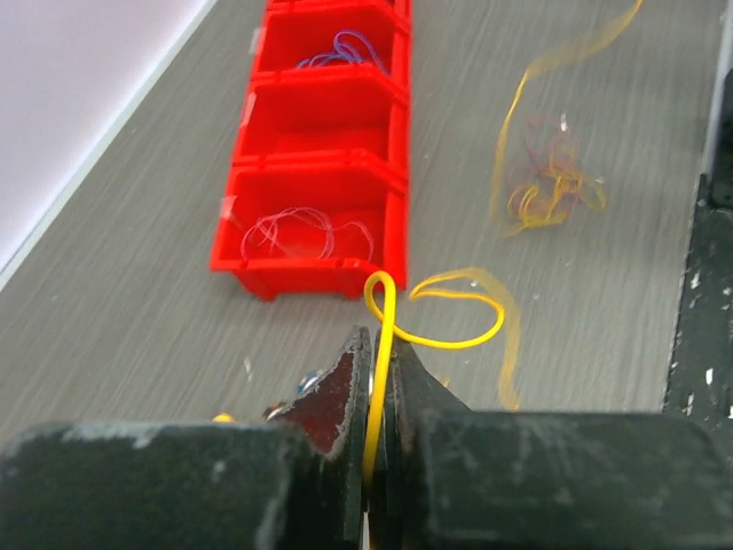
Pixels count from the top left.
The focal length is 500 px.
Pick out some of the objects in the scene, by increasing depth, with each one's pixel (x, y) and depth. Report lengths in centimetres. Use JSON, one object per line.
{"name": "white cable", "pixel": [266, 229], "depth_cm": 54.2}
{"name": "red plastic bin", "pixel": [364, 204], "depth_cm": 54.3}
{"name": "red plastic bin", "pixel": [285, 118], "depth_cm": 59.9}
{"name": "red plastic bin", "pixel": [288, 38], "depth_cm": 62.7}
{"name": "blue cable", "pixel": [341, 52], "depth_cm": 63.9}

